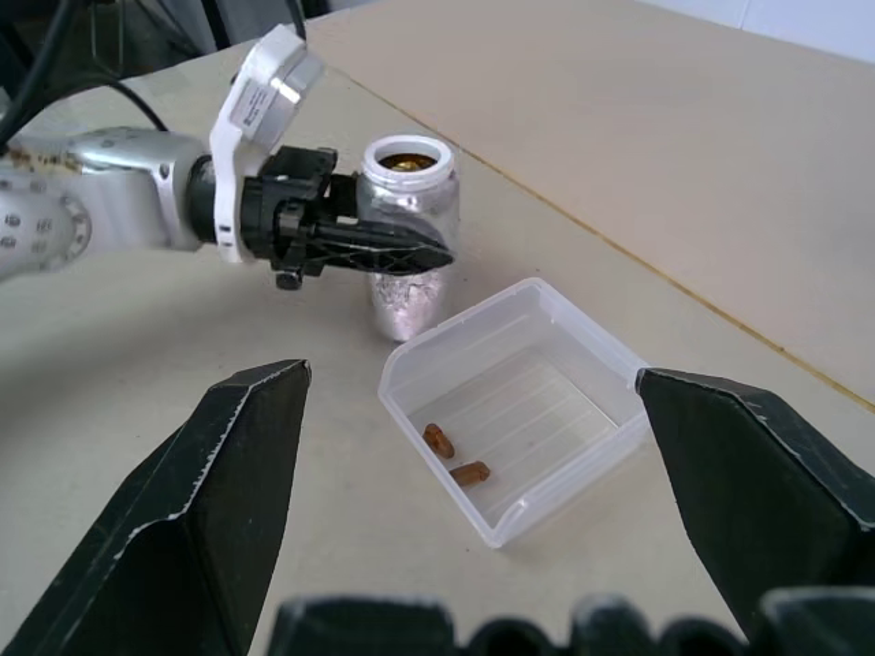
The span of the box from edge to edge is 0.110 metres.
By my estimate, the box is 0.295 metres from the camera.
